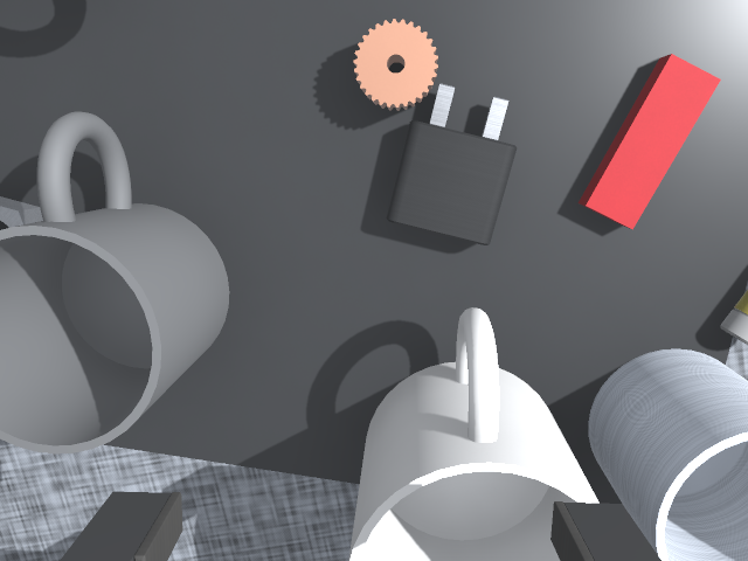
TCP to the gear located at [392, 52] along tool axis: 12 centimeters
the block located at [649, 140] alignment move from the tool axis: right: 11 centimeters, then up: 8 centimeters
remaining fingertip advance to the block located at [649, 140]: 13 centimeters
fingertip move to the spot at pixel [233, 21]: left: 6 centimeters, then up: 13 centimeters, then forward: 15 centimeters
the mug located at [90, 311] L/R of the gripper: left
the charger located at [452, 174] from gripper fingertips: 15 centimeters
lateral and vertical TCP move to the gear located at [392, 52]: right: 1 centimeter, then up: 12 centimeters
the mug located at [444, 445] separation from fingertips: 7 centimeters
